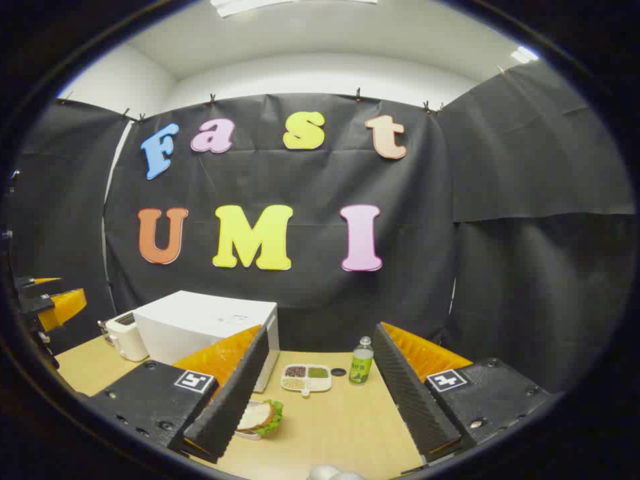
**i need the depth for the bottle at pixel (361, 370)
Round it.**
0.52 m

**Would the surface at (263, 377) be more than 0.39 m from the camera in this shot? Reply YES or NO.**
YES

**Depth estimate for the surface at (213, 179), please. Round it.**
0.88 m

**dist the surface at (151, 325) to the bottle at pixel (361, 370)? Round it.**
0.65 m

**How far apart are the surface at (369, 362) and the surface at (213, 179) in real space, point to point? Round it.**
1.04 m

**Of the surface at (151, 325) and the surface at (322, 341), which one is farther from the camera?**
the surface at (322, 341)

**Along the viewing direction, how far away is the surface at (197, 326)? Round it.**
0.46 m

